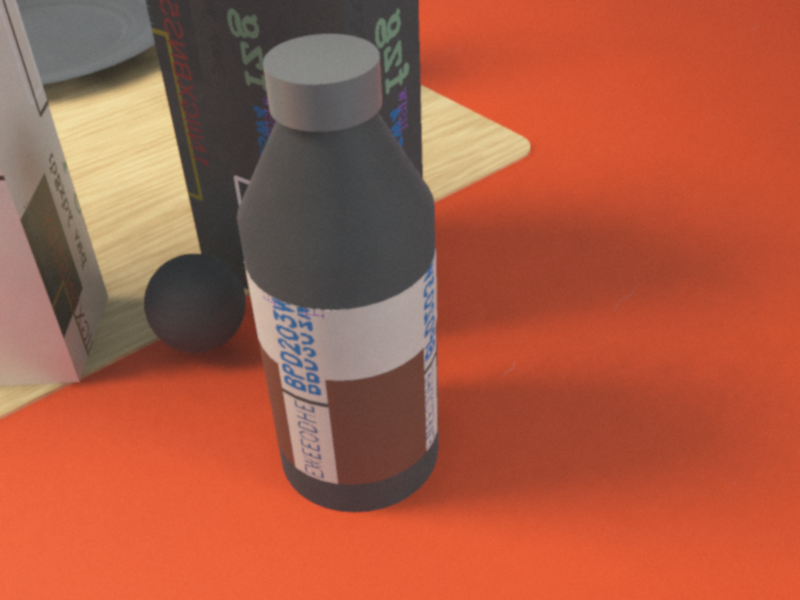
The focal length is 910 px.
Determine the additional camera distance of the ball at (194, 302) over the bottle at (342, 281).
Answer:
9.9 centimeters
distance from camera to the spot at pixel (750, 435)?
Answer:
32.7 centimeters
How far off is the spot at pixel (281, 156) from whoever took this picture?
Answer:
23.9 centimeters
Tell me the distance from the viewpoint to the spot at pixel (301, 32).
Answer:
29.5 centimeters
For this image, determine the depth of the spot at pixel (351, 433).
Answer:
28.2 centimeters
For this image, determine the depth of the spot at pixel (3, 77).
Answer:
30.1 centimeters
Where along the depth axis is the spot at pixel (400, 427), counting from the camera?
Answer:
28.8 centimeters
